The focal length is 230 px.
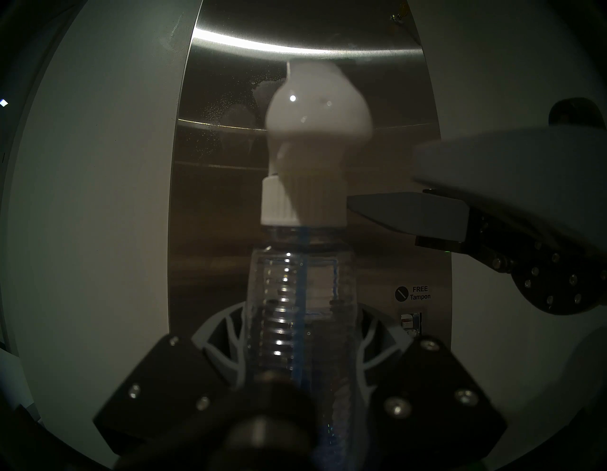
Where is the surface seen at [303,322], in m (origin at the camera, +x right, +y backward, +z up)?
(0.000, -0.090, -0.034)

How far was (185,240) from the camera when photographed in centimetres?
20.8

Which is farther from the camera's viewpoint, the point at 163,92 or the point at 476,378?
the point at 476,378

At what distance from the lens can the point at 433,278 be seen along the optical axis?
248mm

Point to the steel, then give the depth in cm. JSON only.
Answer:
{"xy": [213, 108], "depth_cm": 22.0}

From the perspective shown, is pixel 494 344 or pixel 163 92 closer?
pixel 163 92

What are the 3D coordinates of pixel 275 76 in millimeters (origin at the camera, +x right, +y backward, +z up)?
(-30, -232, 173)

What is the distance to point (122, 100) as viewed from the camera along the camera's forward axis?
205 mm

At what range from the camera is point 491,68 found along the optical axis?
0.382 metres

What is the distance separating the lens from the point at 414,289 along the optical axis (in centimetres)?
24.4

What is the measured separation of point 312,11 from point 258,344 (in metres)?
0.368

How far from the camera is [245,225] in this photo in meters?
0.218

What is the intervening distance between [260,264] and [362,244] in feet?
0.525

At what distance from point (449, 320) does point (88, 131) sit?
17.83 inches

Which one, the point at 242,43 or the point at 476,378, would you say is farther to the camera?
the point at 476,378

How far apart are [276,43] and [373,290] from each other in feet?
0.970

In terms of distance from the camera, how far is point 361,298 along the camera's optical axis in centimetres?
23.3

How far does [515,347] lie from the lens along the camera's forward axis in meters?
0.337
